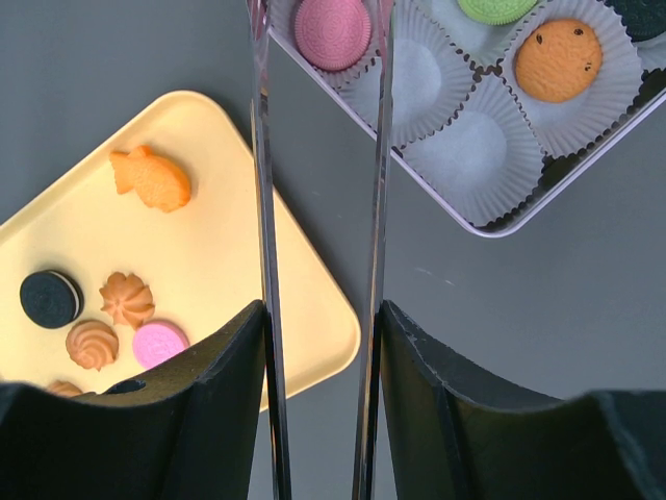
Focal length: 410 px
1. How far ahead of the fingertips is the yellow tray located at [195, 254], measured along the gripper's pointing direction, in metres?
0.109m
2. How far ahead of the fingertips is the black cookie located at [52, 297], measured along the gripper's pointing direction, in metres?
0.091m
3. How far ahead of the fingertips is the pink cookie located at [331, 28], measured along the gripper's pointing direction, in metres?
0.161m
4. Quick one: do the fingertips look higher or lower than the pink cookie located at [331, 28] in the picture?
lower
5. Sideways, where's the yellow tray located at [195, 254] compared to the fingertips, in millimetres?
left: 96mm
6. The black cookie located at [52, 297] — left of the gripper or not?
yes
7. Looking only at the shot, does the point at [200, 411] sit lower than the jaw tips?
yes
